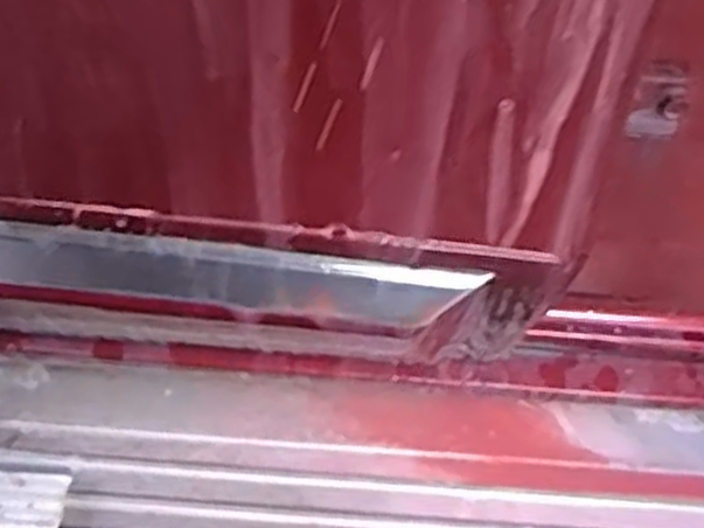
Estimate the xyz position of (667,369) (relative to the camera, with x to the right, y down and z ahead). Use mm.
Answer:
(210, 70, 623)

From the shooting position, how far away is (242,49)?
1.341ft

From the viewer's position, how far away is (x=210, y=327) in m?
0.603

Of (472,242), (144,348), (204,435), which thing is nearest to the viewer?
(472,242)

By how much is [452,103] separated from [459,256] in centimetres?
9.2

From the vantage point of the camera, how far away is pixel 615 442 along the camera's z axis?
0.758 metres

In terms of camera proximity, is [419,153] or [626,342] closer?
[419,153]

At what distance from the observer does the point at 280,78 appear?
0.420 metres

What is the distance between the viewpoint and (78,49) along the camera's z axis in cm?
41.8

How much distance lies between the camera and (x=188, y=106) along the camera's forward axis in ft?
1.424

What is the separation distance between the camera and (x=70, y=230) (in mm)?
479

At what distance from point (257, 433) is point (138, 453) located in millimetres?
92

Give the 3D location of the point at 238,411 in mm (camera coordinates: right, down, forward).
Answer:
(-90, 118, 751)

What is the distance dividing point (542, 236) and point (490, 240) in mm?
26

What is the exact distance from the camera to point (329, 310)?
0.500 meters

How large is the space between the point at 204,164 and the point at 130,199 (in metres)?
0.046

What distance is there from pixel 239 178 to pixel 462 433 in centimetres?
37.3

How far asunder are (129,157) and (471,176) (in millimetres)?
167

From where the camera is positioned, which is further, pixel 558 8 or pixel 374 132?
pixel 374 132

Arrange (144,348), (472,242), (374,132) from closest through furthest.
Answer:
(374,132) < (472,242) < (144,348)

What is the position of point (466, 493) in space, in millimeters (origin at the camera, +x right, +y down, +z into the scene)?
(88, 175, 717)

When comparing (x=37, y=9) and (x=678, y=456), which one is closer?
(x=37, y=9)

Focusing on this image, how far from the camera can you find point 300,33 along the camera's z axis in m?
0.403
